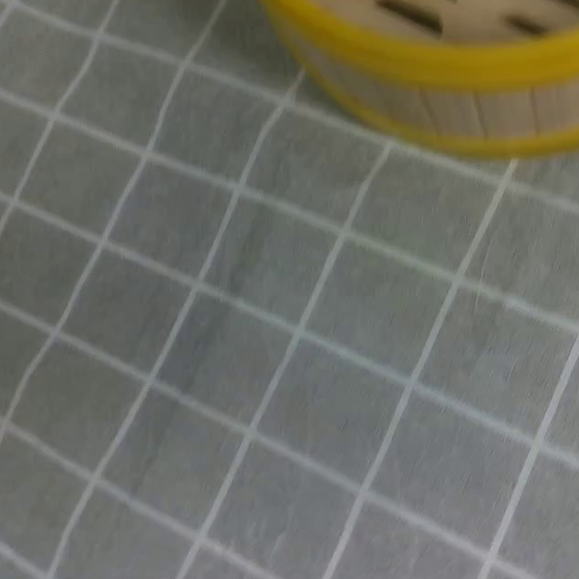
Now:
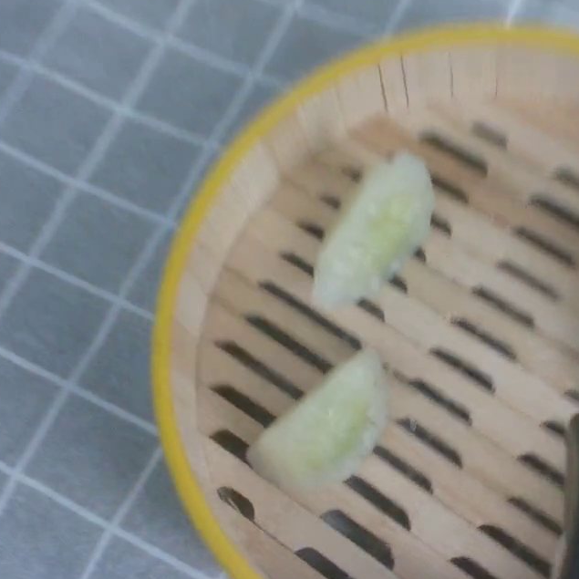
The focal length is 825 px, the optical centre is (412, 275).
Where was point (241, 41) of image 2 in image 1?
out of view
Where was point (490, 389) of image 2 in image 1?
out of view
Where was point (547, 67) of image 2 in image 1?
out of view
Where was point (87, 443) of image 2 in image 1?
[158, 0]
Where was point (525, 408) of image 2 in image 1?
out of view
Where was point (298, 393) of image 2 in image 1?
out of view
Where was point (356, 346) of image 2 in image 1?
out of view
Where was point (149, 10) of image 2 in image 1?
out of view
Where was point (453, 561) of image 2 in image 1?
[500, 23]
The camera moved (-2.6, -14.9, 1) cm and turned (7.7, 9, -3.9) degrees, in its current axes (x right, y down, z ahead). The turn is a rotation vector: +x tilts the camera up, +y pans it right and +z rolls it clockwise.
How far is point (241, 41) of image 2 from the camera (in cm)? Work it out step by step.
Same point in image 1: out of view, so can't triangulate
Depth ≈ 39.6 cm
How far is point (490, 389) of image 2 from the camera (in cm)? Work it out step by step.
Same point in image 1: out of view, so can't triangulate
Depth ≈ 31.3 cm
